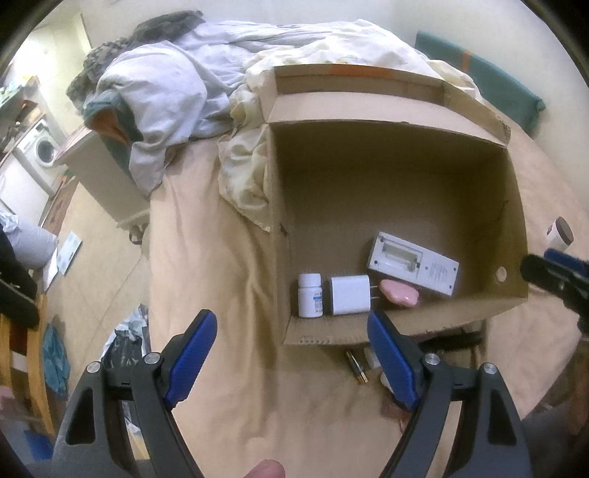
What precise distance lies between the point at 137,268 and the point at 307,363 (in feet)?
3.06

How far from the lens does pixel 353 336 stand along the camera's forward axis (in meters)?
0.17

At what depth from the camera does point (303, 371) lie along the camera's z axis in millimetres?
215

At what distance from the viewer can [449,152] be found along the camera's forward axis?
0.20m

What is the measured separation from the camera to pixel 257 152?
0.29 m

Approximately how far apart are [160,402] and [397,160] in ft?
0.96

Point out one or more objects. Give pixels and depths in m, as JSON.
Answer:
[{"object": "pink case", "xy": [399, 292], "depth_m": 0.223}, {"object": "white pill bottle", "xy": [310, 296], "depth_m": 0.233}, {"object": "cardboard box", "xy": [405, 327], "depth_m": 0.169}, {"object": "small brass-tipped tube", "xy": [356, 370], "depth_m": 0.211}, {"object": "tan sheet", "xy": [228, 386], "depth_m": 0.209}, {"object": "white charger plug", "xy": [350, 295], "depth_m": 0.230}]

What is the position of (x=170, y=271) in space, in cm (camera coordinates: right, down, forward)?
(-17.0, 3.0, 28.5)

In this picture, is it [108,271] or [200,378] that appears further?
[108,271]

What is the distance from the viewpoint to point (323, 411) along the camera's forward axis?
191 mm

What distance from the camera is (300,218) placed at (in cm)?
26.7

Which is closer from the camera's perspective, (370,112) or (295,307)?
(370,112)

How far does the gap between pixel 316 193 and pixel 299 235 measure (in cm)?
5.4

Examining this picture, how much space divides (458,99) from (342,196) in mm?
265

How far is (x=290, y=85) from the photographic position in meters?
0.28

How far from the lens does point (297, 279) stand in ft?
0.84

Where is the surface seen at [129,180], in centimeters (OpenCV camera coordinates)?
(-57.1, -24.4, 61.7)

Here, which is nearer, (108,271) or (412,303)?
(412,303)
